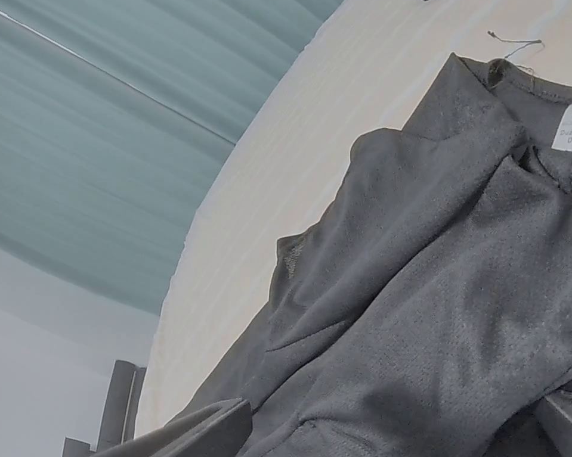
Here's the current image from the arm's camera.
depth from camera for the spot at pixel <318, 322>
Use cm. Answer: It's 16.6 cm away.
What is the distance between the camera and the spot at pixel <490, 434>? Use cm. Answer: 6.2 cm, roughly.
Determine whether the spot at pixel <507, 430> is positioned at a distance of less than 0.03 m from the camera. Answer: No
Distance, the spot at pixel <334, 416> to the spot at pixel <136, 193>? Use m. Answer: Around 2.051 m, point to point.
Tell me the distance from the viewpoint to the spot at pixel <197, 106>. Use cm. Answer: Roughly 162.5 cm from the viewpoint.
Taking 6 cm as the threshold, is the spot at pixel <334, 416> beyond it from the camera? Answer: Yes
